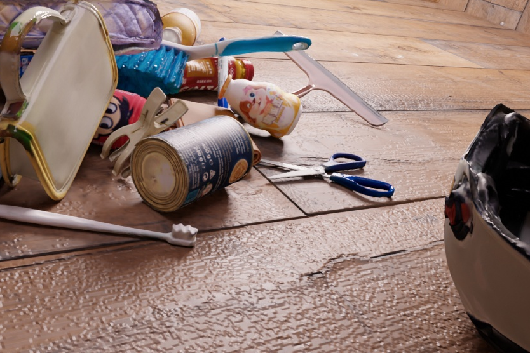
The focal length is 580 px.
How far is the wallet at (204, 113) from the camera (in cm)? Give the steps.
Edge pixels: (168, 104), (261, 153)
True size across the view: about 13.0 cm
Apparent size = sqrt((261 - 168)^2 + (153 - 104)^2) = 105 px
Depth = focal length * true size / apparent size = 580 * 13.0 / 105 = 71.8 cm
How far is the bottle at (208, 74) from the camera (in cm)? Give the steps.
Edge pixels: (183, 75), (254, 72)
True size across the view: about 10.8 cm
Apparent size = sqrt((254 - 183)^2 + (75 - 72)^2) = 71 px
Depth = focal length * true size / apparent size = 580 * 10.8 / 71 = 88.2 cm
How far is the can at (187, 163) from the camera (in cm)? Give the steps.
Edge pixels: (134, 186), (248, 133)
True size across the view: about 12.6 cm
Apparent size = sqrt((248 - 134)^2 + (186 - 133)^2) = 126 px
Depth = focal length * true size / apparent size = 580 * 12.6 / 126 = 58.0 cm
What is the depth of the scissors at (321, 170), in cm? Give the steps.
Edge pixels: (258, 163), (393, 186)
True size across the view: about 16.5 cm
Apparent size = sqrt((393 - 258)^2 + (186 - 163)^2) = 137 px
Depth = focal length * true size / apparent size = 580 * 16.5 / 137 = 69.9 cm
